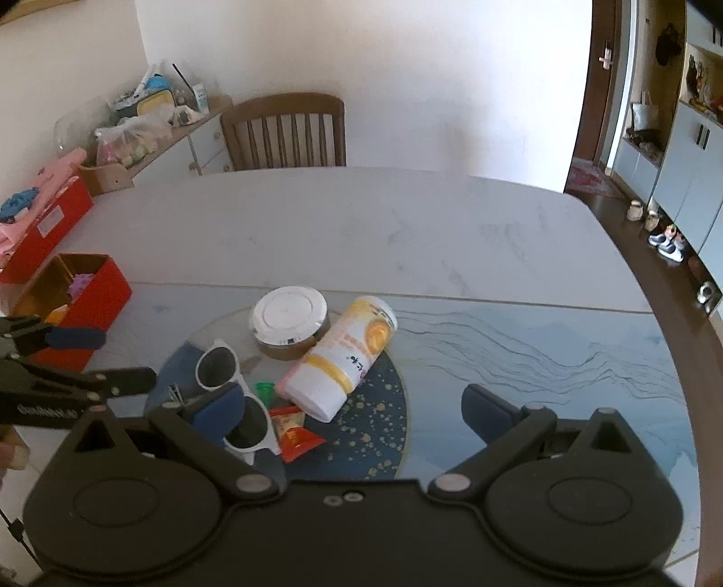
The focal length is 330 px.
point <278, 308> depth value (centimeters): 31.2
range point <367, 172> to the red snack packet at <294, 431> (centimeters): 44.5
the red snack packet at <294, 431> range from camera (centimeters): 23.0
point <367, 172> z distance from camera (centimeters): 53.6
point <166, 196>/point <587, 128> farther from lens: point <587, 128>
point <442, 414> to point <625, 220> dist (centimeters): 246.4
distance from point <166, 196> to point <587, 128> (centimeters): 317.0
